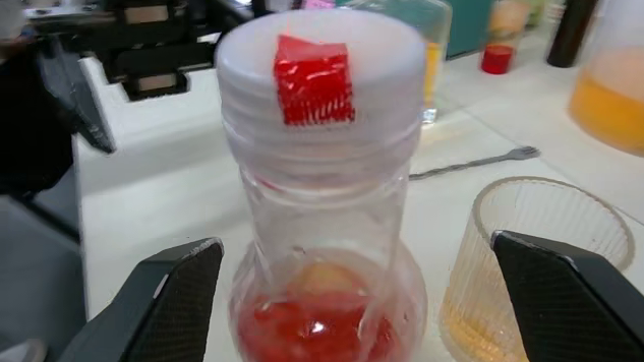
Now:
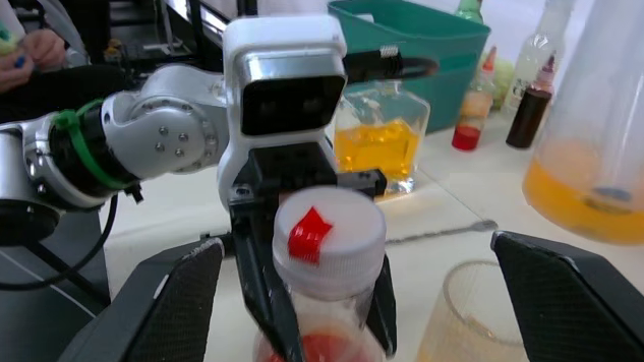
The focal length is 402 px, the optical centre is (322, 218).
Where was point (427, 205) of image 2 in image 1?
[453, 135]
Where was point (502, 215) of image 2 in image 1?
[543, 141]
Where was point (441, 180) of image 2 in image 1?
[468, 107]
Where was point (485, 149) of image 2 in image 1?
[520, 71]
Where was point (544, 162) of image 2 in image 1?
[597, 71]
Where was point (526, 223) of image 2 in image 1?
[574, 148]
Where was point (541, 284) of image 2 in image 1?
on the gripper
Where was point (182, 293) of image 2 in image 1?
on the gripper
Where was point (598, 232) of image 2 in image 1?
out of view
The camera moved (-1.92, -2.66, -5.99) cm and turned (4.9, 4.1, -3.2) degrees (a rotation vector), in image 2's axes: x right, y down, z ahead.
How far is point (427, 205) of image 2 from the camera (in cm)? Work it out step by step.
Same point in image 1: (453, 135)
Lens distortion: small
Without the rotation = (453, 135) rotated by (-4.9, -4.1, 3.2) degrees = (424, 178)
Disparity in y = 178 - 205 = -27 px
Pixels from centre = 178 - 218 = -40 px
Depth = (focal length × move down - pixels from centre × move ahead) / disparity = (402 × (-2.66) - (-40) × (-5.99)) / (-27) = (-1069.32 - 239.6) / (-27) = -1308.92 / (-27) = 48.5 cm
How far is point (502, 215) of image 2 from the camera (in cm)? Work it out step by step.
Same point in image 1: (543, 141)
Lens distortion: small
Without the rotation = (543, 141) rotated by (-4.9, -4.1, 3.2) degrees = (508, 189)
Disparity in y = 189 - 215 = -26 px
Pixels from centre = 189 - 218 = -29 px
Depth = (focal length × move down - pixels from centre × move ahead) / disparity = (402 × (-2.66) - (-29) × (-5.99)) / (-26) = (-1069.32 - 173.71) / (-26) = -1243.03 / (-26) = 47.8 cm
